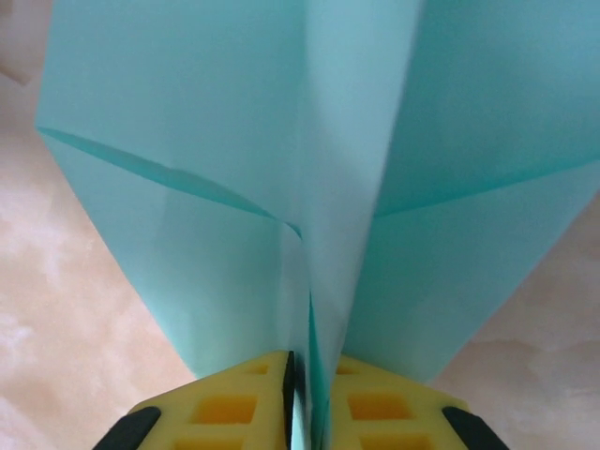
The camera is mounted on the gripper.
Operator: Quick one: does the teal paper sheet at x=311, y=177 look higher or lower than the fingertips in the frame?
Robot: higher
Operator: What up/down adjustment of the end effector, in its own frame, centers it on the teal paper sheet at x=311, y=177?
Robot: 48 mm up
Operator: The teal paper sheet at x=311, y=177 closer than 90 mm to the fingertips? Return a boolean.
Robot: true
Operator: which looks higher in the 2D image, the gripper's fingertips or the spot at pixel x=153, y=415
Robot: the gripper's fingertips
